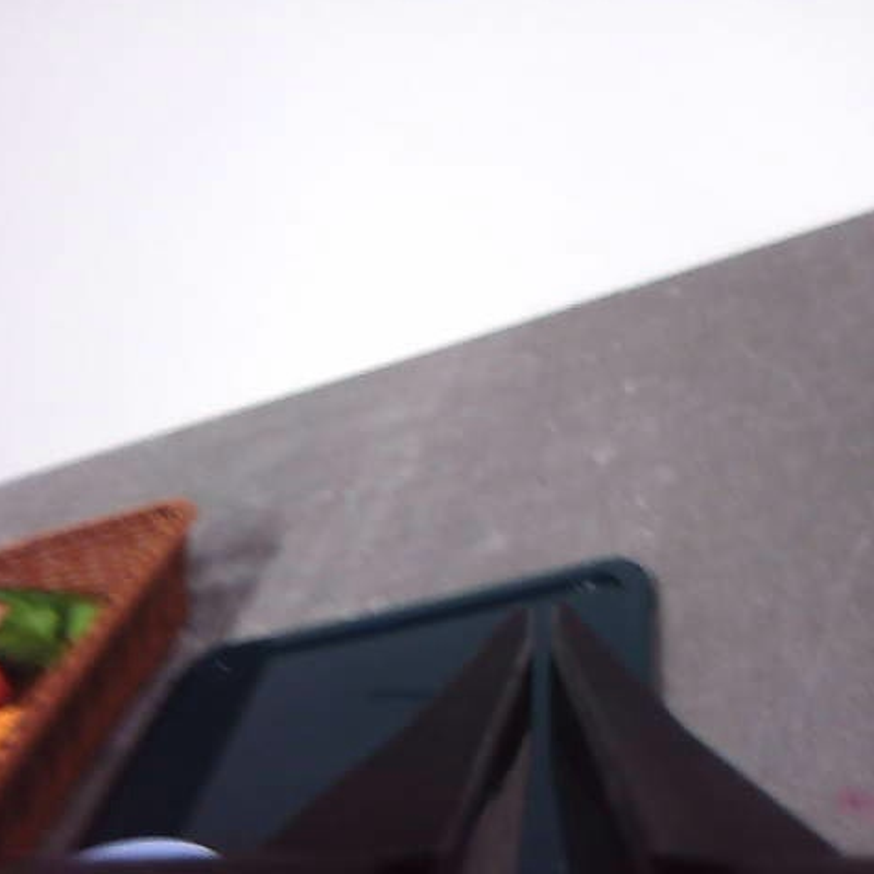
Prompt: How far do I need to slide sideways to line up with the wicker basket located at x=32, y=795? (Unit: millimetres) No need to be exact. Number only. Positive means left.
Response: 227

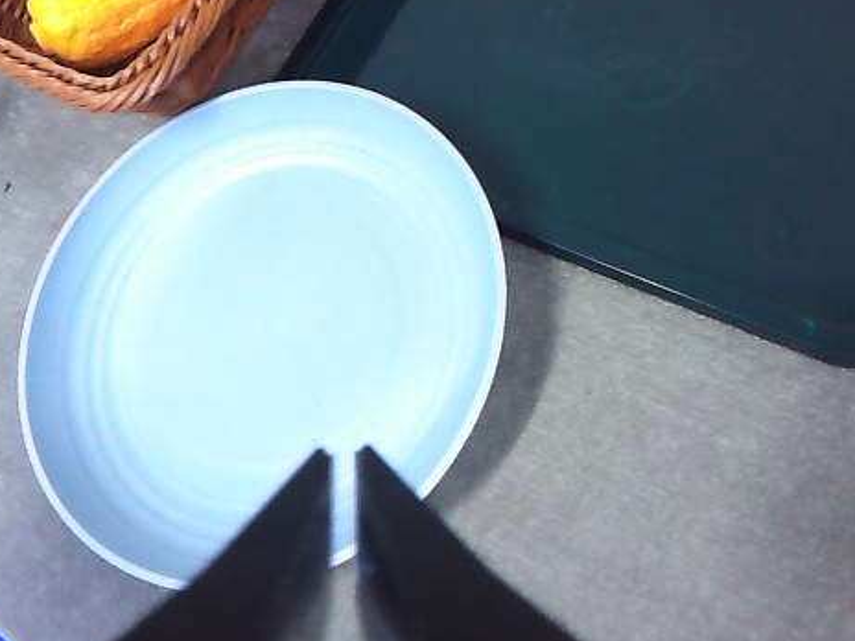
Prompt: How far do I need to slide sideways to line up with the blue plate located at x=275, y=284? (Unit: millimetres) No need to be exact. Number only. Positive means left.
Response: 27

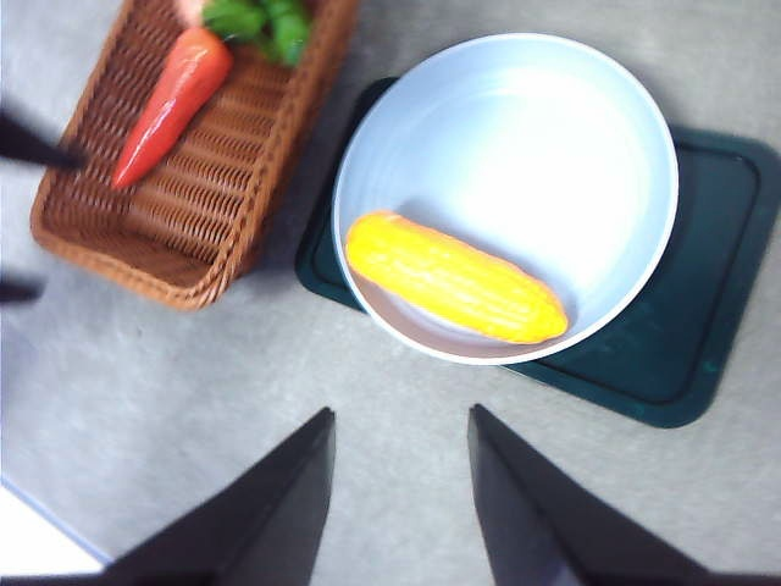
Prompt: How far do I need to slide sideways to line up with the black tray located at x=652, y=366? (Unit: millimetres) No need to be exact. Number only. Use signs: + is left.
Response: -134

